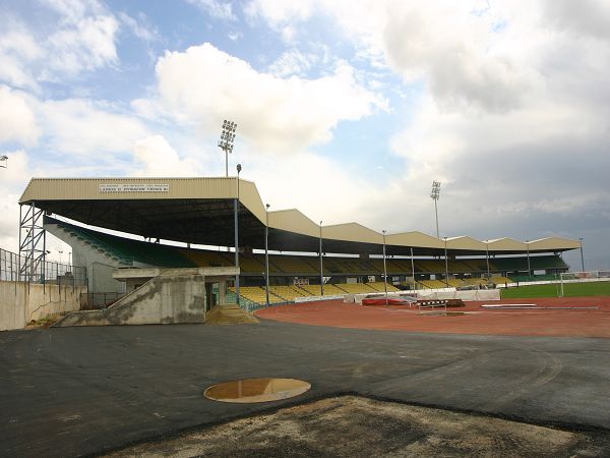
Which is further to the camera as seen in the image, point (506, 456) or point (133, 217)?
point (133, 217)

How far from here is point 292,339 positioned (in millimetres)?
19031

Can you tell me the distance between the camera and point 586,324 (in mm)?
22172

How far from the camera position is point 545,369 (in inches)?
407

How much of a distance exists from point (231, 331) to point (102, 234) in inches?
1379

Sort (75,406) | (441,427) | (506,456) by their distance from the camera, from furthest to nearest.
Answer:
(75,406), (441,427), (506,456)

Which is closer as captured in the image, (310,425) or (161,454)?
(161,454)

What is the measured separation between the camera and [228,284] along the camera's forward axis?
63094 mm

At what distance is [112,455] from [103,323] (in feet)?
81.0

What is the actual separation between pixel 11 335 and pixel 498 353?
22401 mm

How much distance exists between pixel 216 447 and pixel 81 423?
2671 mm

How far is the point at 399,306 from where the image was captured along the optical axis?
1848 inches

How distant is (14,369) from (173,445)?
353 inches

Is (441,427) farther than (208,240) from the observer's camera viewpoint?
No

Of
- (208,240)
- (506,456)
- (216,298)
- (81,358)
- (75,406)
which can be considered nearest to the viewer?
(506,456)

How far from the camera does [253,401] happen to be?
26.3 ft

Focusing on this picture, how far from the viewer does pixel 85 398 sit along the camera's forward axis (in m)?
8.60

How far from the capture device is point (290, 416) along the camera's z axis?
696 centimetres

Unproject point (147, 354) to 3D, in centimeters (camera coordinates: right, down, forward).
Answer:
(-533, 426, 1473)

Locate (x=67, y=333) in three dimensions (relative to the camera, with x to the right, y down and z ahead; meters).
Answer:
(-12.42, 5.45, 22.73)

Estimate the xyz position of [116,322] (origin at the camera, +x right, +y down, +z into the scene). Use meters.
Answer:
(-12.08, 5.96, 27.83)

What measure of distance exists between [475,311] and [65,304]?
105 feet

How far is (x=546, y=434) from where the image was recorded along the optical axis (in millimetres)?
5812
